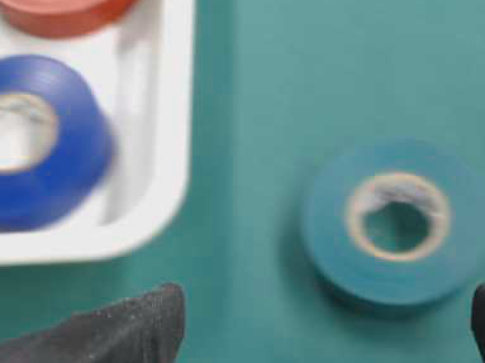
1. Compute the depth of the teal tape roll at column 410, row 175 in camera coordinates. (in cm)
31.8 cm.
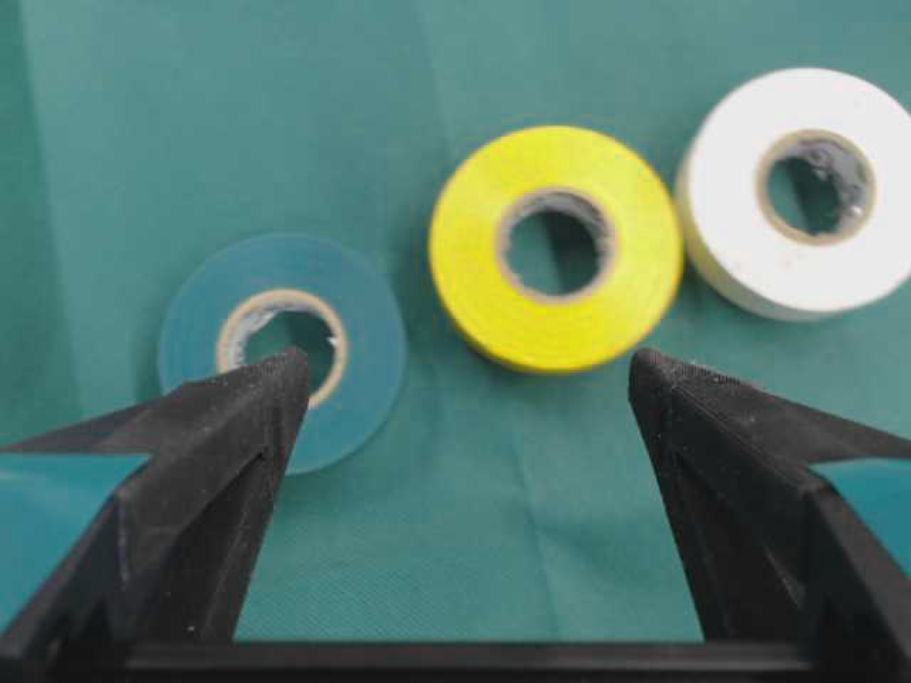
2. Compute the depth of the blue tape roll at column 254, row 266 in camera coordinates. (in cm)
26.8 cm.
